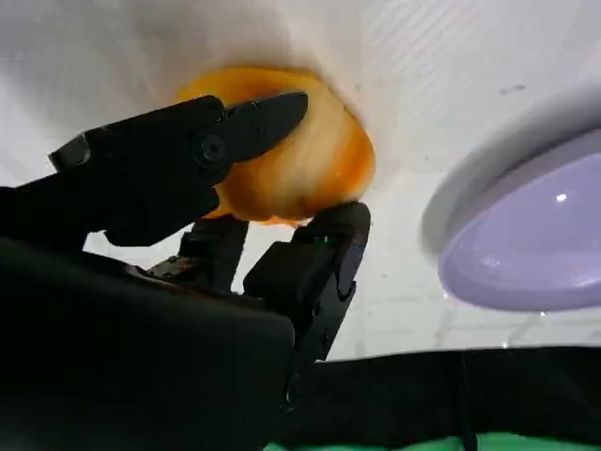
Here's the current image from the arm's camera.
Input: Find the depth of the spot at (x=173, y=23). (Unit: centimeters) Use a full sentence.
Output: Seen from the camera, the spot at (x=173, y=23) lies at a depth of 13.1 centimetres.
Input: Work out how far the spot at (x=481, y=373) is from the camera's viewpoint. (Unit: centimeters) Use a full sentence.
Output: The estimated depth of the spot at (x=481, y=373) from the camera is 71.7 centimetres.
Input: Can you tell how far the bread seen at (x=300, y=168) is from the camera? (Unit: centimeters) Use a full sentence.
Output: The distance from the camera to the bread seen at (x=300, y=168) is 13.3 centimetres.
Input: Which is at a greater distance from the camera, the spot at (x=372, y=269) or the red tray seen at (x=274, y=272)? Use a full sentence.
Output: I can't see the red tray here.
